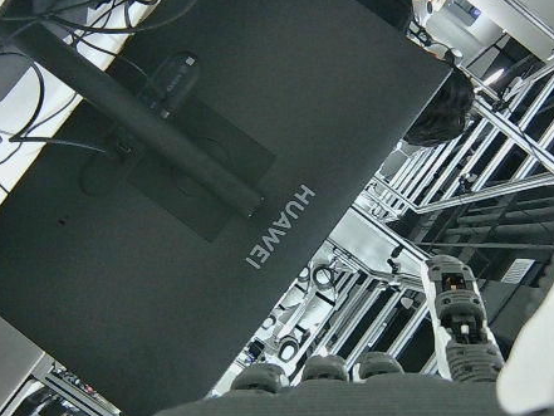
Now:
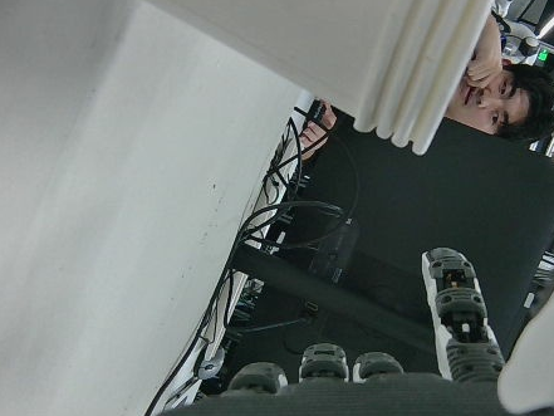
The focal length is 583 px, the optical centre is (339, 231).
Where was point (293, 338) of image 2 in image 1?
[94, 178]
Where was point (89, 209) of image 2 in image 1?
out of view
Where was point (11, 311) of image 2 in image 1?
out of view
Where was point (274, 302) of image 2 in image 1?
[82, 129]
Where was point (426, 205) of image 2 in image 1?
[281, 63]
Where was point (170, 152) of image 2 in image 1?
out of view
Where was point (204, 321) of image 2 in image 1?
out of view
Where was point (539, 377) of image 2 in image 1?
on the gripper
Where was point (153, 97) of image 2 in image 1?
out of view
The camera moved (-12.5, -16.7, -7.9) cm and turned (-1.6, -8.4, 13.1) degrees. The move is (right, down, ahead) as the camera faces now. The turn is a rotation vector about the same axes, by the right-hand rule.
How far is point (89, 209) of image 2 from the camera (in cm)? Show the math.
Same point in image 1: out of view, so can't triangulate
Depth: about 25.0 cm
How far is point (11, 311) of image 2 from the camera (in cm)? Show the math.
Same point in image 1: out of view, so can't triangulate
Depth: about 22.3 cm
